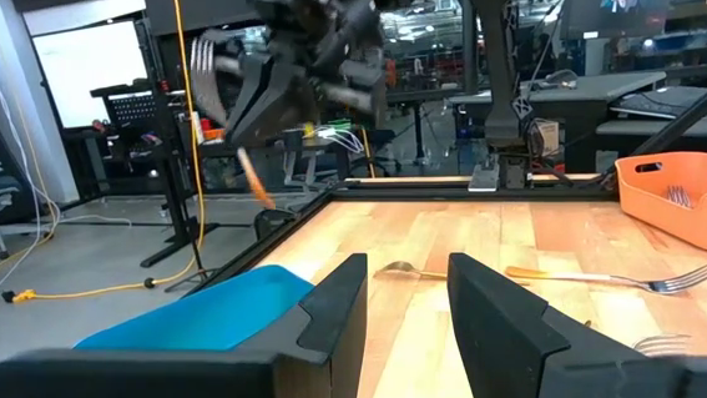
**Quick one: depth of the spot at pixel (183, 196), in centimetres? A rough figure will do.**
about 290 centimetres

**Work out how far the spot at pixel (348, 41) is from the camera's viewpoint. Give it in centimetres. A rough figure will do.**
about 37 centimetres

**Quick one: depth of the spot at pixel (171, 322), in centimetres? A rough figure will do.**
about 40 centimetres

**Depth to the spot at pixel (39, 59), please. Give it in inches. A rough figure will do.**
about 150 inches

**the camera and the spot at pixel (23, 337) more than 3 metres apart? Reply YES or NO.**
NO

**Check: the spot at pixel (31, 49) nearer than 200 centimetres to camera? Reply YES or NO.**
NO

